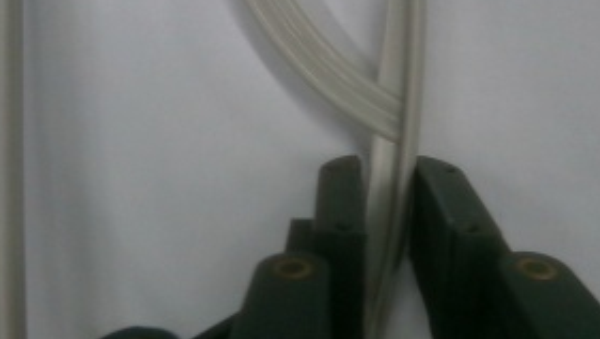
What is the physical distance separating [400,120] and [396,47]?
26mm

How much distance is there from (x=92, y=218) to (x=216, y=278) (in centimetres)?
3.4

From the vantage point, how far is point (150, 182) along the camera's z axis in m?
0.117

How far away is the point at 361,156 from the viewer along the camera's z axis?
93mm

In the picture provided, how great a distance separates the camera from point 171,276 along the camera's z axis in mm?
116

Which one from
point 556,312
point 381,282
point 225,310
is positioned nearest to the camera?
point 556,312

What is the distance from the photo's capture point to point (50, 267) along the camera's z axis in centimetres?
12.0

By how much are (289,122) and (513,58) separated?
56 mm

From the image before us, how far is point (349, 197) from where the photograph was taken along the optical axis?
7.9 cm

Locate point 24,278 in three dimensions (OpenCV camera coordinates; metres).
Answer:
(-0.063, 0.025, 0.113)

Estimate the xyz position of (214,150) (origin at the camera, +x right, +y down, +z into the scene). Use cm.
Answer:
(-2.0, -0.5, 11.5)

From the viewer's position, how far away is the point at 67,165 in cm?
12.0

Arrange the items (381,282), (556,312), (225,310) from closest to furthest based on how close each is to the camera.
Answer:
(556,312) < (381,282) < (225,310)

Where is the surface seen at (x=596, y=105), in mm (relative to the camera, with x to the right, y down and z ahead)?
(71, -15, 104)

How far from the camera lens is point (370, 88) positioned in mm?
93

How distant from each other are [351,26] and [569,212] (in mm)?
68

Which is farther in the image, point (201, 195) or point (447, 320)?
point (201, 195)

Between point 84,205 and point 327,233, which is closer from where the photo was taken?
point 327,233

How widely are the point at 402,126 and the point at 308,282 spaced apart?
39 millimetres

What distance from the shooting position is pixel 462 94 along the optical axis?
108 mm

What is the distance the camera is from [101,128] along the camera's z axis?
0.119 metres
